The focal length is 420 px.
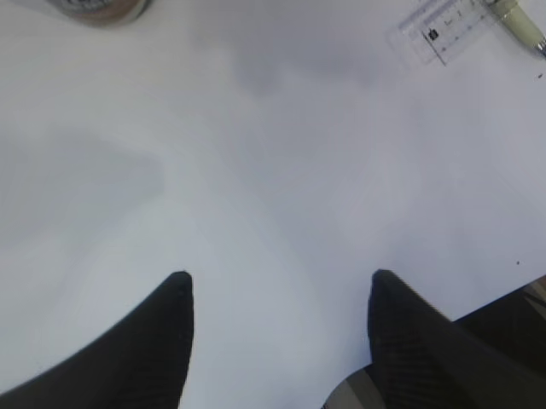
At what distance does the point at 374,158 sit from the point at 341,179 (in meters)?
0.024

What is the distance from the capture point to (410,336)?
0.287ft

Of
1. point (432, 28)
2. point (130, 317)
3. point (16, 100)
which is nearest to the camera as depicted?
point (130, 317)

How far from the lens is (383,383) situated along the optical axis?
0.347 ft

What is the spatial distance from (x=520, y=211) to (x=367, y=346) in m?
0.138

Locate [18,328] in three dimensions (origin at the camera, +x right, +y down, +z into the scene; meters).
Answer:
(-0.153, 0.083, 0.255)

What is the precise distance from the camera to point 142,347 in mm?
80

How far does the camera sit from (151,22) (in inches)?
9.49

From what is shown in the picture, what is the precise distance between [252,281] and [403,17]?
7.40 inches

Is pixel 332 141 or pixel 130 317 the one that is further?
pixel 332 141

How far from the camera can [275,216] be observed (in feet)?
0.869

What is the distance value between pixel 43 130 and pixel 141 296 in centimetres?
11.4

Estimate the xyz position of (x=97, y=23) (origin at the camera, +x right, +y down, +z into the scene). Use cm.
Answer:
(-9.3, -8.9, 22.6)

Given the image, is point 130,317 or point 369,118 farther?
point 369,118

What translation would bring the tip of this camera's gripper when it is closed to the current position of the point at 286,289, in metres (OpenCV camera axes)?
(0.006, 0.032, 0.152)

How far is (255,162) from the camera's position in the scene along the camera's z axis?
258 millimetres

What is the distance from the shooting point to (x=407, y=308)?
9.5 cm

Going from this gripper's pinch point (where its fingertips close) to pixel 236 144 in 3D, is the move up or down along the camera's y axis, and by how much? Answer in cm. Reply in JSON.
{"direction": "up", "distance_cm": 6.0}

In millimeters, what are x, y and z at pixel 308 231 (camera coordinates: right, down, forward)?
(23, 26, 269)

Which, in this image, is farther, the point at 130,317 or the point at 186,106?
the point at 186,106

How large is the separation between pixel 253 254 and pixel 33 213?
132 millimetres

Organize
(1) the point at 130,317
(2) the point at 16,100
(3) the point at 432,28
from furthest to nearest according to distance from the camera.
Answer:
1. (3) the point at 432,28
2. (2) the point at 16,100
3. (1) the point at 130,317

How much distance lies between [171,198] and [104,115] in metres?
0.061

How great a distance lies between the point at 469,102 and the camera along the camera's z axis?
0.269 meters

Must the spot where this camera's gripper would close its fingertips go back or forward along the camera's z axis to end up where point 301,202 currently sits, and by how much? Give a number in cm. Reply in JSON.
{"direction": "forward", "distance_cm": 14.5}

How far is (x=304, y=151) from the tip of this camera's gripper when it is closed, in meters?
0.152

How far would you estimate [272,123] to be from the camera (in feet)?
0.840
